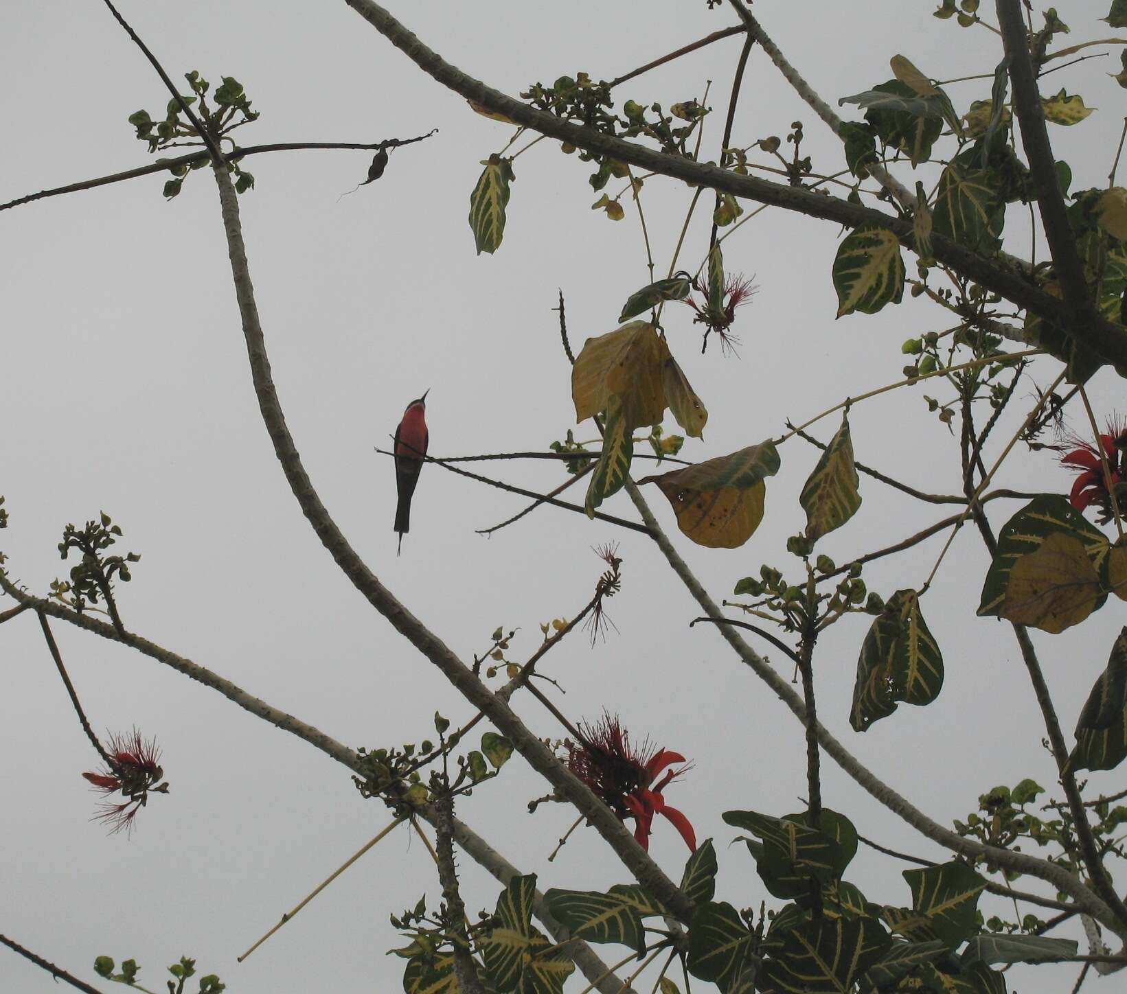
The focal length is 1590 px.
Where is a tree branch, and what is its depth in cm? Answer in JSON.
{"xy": [400, 611], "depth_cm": 276.4}
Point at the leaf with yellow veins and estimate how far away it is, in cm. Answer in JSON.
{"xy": [720, 495], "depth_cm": 235.1}
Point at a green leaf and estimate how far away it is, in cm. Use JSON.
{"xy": [896, 663], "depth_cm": 241.0}
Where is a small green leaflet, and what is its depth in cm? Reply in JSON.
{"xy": [832, 487], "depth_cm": 239.3}
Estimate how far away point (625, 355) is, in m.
2.48
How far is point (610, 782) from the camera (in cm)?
327.2
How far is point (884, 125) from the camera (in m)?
2.42
